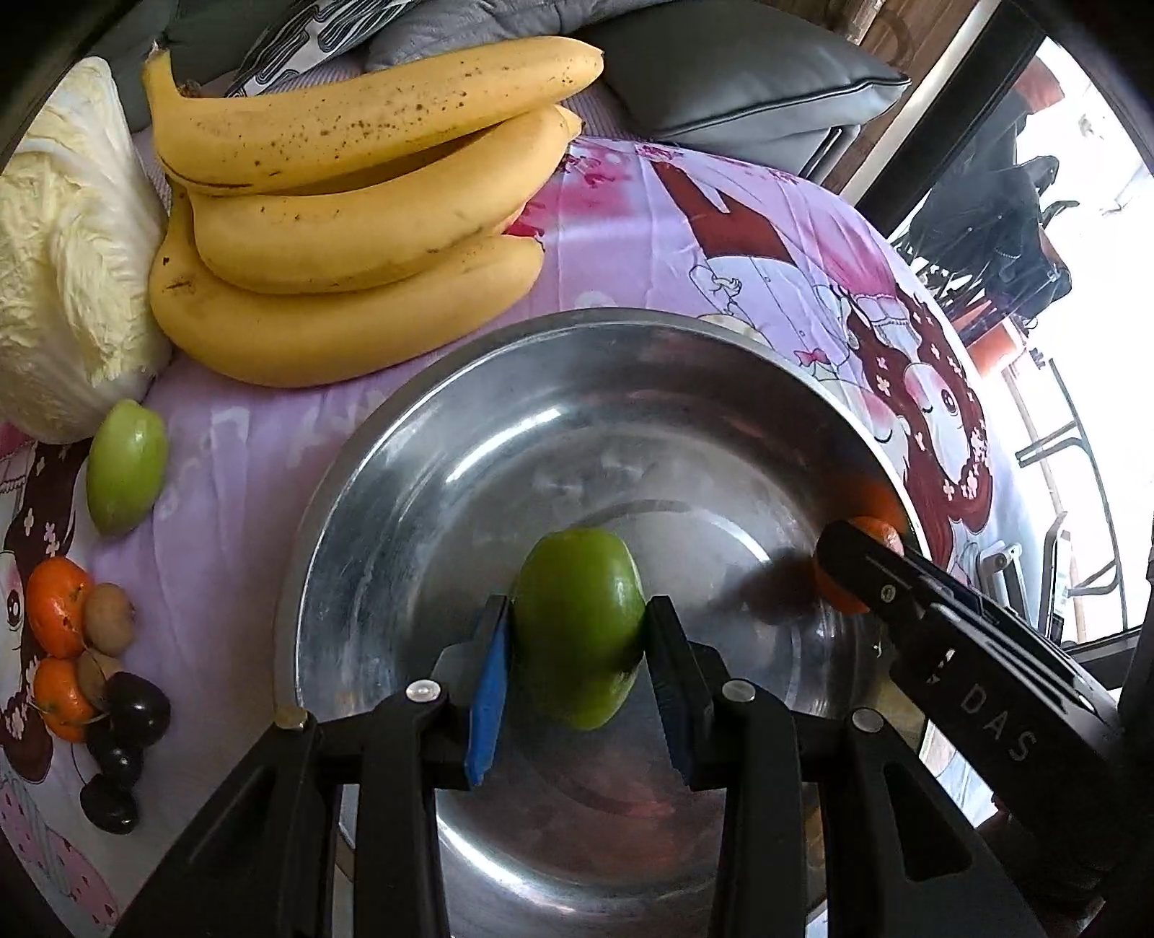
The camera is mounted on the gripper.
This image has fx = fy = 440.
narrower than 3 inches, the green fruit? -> Yes
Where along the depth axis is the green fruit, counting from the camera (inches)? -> About 4.1 inches
